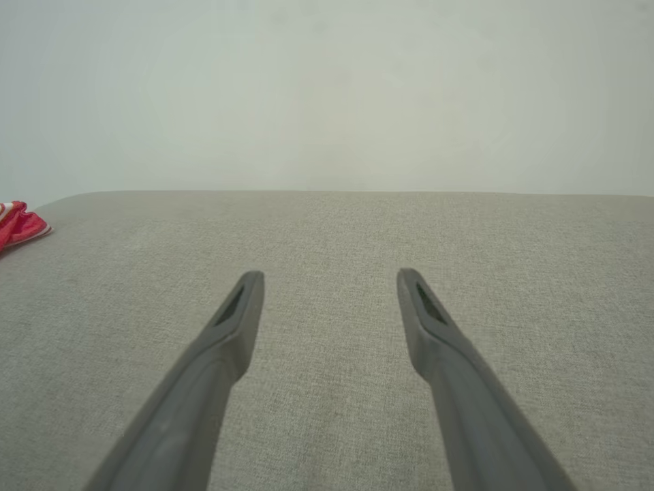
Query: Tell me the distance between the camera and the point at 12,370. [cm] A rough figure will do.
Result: 24 centimetres
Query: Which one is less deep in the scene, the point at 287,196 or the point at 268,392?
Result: the point at 268,392
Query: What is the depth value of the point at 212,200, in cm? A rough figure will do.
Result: 48 centimetres
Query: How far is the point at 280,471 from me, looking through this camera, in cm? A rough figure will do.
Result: 17 centimetres
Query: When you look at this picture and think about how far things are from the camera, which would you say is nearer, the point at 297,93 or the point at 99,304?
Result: the point at 99,304
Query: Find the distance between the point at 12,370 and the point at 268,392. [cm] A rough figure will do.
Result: 20 centimetres
